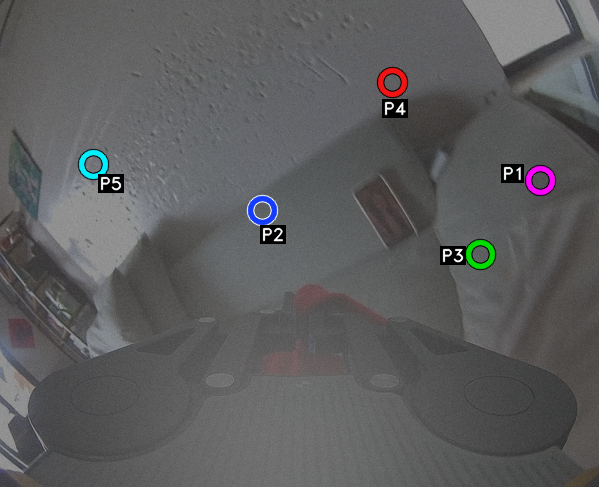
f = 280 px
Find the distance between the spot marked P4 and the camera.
577 millimetres

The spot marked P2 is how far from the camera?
732 millimetres

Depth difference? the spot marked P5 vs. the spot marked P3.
500 millimetres

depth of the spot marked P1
282 millimetres

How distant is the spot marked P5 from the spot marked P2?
774 millimetres

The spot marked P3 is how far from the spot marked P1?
144 millimetres

